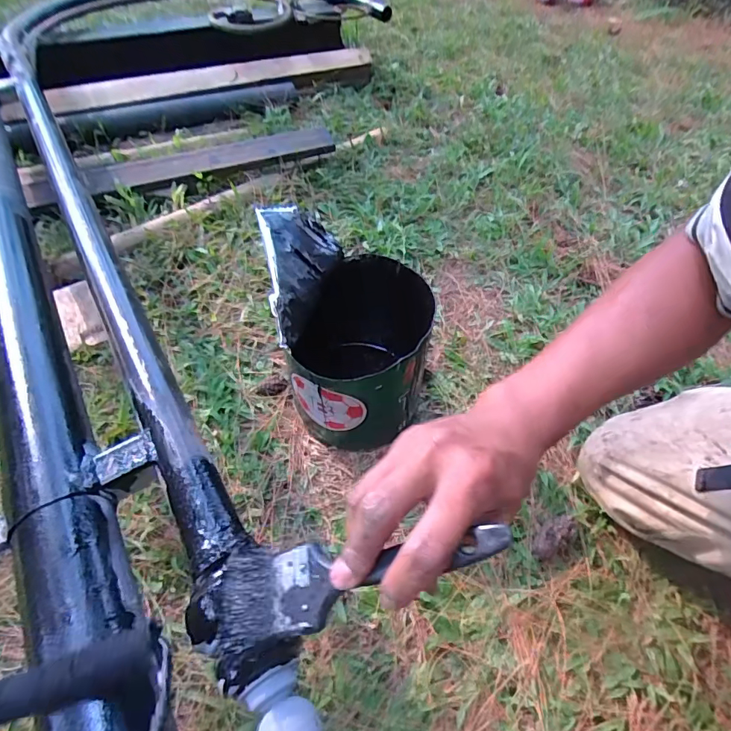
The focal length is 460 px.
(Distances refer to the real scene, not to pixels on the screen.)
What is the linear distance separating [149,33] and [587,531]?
1919mm

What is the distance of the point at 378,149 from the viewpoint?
48.42 inches

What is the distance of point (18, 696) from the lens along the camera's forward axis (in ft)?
0.855

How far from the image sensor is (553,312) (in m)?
0.823

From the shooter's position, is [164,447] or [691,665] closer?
[164,447]

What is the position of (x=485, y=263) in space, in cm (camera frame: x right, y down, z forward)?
(24.4, -20.6, 93.2)

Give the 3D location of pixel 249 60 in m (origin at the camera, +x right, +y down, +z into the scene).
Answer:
(-0.354, -0.932, 1.406)

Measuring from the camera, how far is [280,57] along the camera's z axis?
4.636ft

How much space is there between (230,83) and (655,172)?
1.238 meters

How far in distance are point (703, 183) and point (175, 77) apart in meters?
1.461

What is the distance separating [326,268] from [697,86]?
174.4cm

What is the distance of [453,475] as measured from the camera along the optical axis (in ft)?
0.802

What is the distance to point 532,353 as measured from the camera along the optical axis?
772mm

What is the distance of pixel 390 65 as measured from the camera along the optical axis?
1.635 meters

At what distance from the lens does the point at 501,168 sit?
1.183 meters

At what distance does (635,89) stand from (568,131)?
0.530 metres

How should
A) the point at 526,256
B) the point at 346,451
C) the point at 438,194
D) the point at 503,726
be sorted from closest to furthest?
the point at 503,726 < the point at 346,451 < the point at 526,256 < the point at 438,194

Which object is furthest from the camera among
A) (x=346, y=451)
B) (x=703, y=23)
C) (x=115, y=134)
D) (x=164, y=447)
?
(x=703, y=23)

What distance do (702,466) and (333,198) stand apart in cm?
87.0

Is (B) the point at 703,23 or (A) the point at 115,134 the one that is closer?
(A) the point at 115,134

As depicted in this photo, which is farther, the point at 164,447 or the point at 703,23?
the point at 703,23

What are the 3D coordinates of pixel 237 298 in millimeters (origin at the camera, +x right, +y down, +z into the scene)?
(-234, -122, 844)

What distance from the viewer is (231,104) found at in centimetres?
133.8
